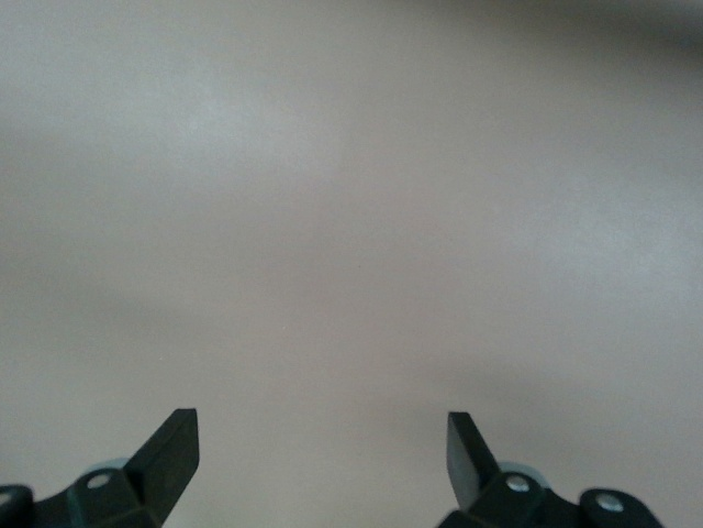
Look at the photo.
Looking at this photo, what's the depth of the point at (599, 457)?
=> 54.3 cm or so.
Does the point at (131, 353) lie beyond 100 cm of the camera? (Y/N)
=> N.
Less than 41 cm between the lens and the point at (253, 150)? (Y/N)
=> N.
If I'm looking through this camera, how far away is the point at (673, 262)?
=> About 52.0 cm.
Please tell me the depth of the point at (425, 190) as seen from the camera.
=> The point at (425, 190) sits about 52.4 cm away.
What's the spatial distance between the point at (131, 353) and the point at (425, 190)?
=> They're about 43.6 cm apart.
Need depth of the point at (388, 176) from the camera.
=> 52.5 cm.
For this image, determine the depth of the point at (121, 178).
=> 53.7 cm.
